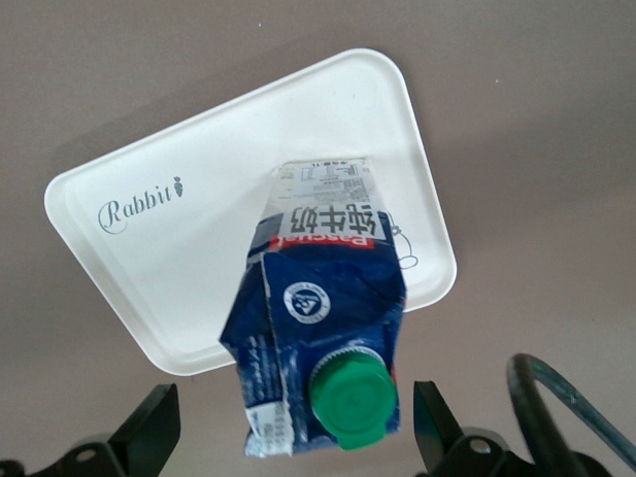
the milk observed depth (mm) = 131
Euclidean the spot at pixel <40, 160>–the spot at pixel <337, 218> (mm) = 281
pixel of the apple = can't see any apple
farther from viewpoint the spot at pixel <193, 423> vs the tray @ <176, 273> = spot at pixel <193, 423>
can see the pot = no
